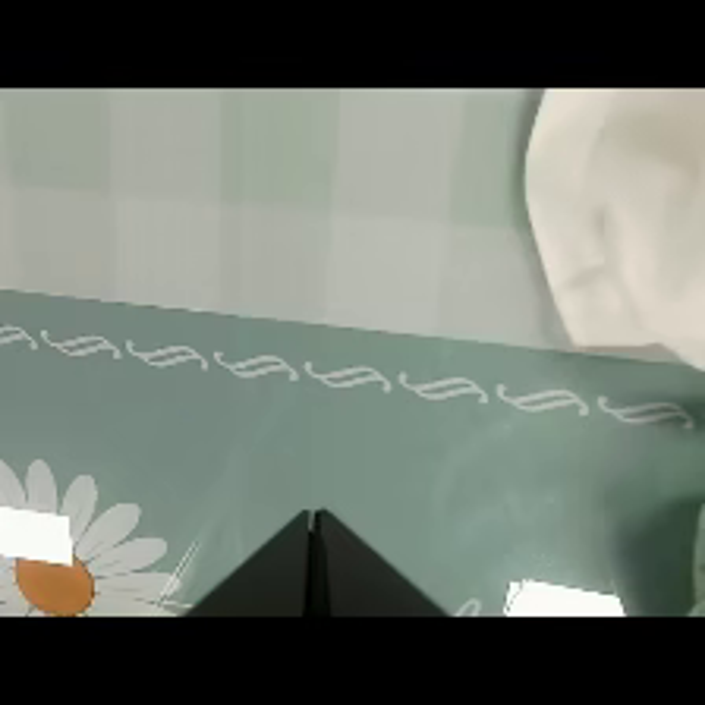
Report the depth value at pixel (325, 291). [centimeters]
27.3
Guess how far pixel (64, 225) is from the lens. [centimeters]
28.1
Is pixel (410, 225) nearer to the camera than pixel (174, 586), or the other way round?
pixel (410, 225)
